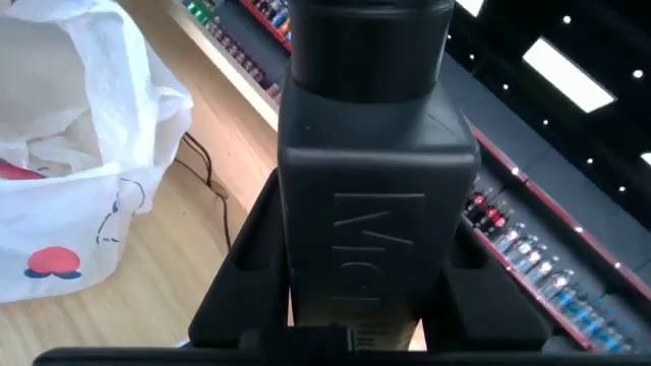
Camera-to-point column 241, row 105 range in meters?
From where the picture was taken, point column 241, row 105 is about 0.623 metres away.

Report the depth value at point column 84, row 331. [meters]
The camera's distance to point column 84, row 331 comes out to 0.240 metres.

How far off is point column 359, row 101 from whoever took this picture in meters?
The camera sees point column 359, row 101 at a depth of 0.062 metres.

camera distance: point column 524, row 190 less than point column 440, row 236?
No

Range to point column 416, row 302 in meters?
The scene depth at point column 416, row 302 is 0.081 metres.

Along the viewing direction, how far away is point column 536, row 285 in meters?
In this image, the depth of point column 536, row 285 is roughly 1.679 metres.

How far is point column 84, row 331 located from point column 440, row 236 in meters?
The real-world distance between point column 84, row 331 and point column 440, row 236 is approximately 0.279 metres.

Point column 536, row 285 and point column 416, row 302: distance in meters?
Measured point to point, point column 536, row 285 and point column 416, row 302 are 1.985 metres apart.

